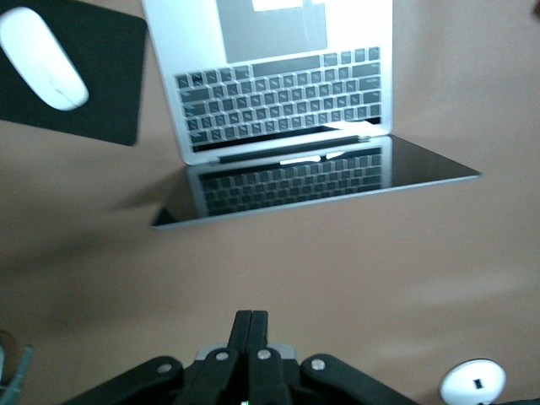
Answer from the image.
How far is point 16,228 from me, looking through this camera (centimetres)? 47.9 centimetres.
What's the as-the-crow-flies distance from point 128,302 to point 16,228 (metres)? 0.200 metres.
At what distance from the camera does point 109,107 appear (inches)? 16.9 inches.
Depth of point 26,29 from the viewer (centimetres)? 37.1 centimetres.
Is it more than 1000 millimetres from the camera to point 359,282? No.
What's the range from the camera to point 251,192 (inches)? 13.7 inches.
